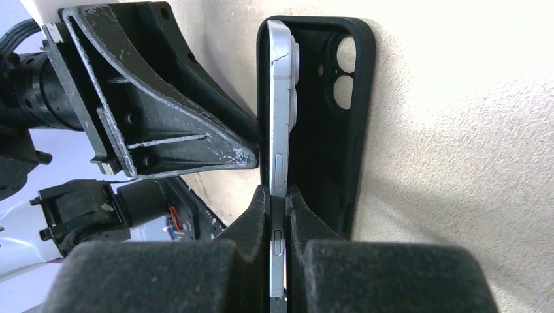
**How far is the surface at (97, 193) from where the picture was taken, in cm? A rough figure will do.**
36 cm

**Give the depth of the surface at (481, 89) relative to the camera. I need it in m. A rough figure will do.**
0.10 m

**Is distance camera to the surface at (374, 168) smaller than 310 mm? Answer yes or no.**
Yes

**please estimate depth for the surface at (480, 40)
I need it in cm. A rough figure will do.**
9 cm

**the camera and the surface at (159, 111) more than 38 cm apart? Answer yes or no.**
No

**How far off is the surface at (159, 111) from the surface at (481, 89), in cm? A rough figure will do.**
16 cm

